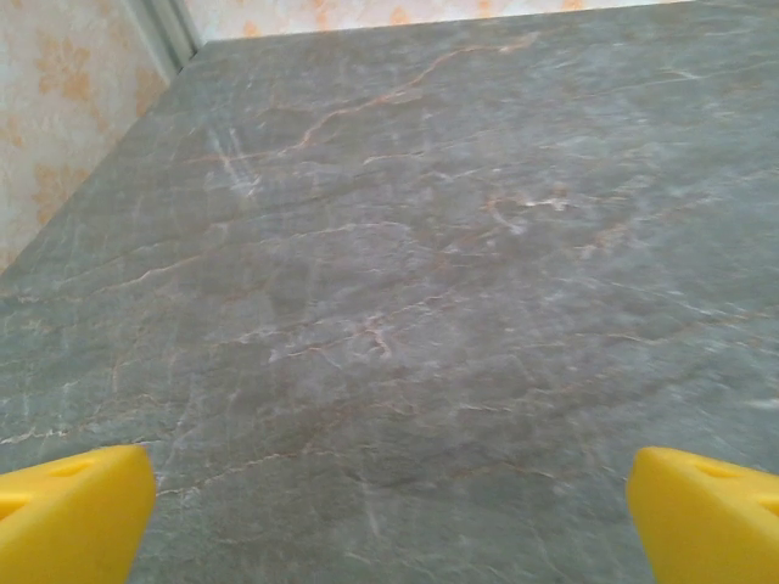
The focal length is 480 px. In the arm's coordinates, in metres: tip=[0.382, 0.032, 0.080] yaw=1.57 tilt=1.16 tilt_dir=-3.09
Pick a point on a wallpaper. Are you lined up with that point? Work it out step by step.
Wallpaper: pixel (79, 78)
Going straight down, the gripper lands at: (419, 553)
Error right in the image ≈ -0.252 m
Error up in the image ≈ 0.339 m
Image right, in the arm's axes = (cos(yaw), sin(yaw)) = (cos(1.57), sin(1.57)) = (0.001, 1.000)
Image up, in the arm's axes = (-sin(yaw), cos(yaw)) = (-1.000, 0.001)
Move = error right × image right + error up × image up = -0.252 × (0.001, 1.000) + 0.339 × (-1.000, 0.001) = (-0.339, -0.252) m
Target = tip + move = (0.382, 0.032) + (-0.339, -0.252) = (0.043, -0.220) m
Distance to move = √((-0.339)² + (-0.252)²) = 0.422 m
Lined up (within 0.02 m)? 0.422 ≥ 0.02, so no
